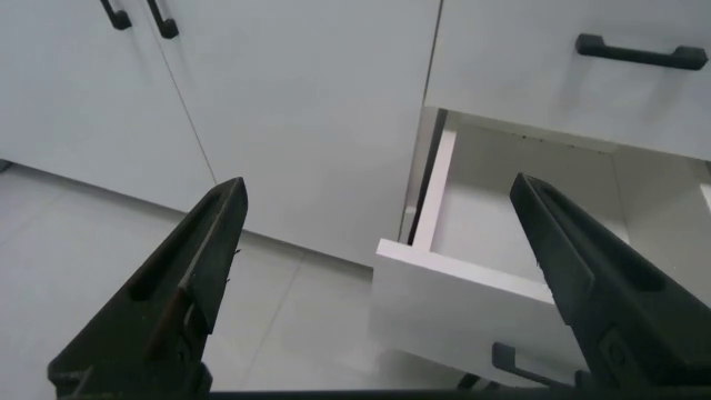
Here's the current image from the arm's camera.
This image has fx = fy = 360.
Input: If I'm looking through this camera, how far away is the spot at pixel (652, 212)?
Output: Depth: 49.0cm.
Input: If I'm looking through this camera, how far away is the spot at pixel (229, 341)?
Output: Depth: 80.0cm.
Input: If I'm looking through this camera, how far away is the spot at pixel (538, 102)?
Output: Depth: 41.3cm.
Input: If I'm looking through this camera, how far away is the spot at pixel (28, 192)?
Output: Depth: 106.0cm.
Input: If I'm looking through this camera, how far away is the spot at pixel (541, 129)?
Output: Depth: 65.0cm.
